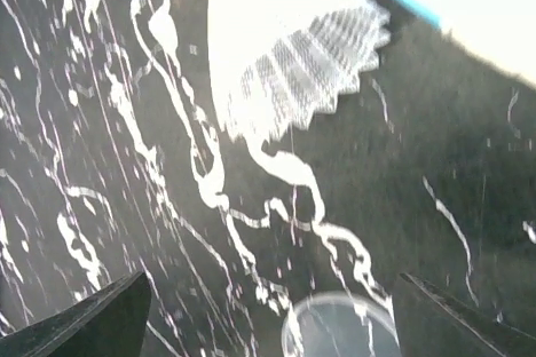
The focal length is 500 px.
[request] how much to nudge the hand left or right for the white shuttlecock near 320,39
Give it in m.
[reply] Should be 0.018 metres to the right.
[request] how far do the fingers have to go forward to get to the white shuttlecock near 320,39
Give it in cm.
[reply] I'd say 9.5 centimetres.
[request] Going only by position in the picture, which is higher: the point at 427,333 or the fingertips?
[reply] In the picture, the fingertips appear higher than the point at 427,333.
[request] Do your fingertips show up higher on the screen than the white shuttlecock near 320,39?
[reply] No.
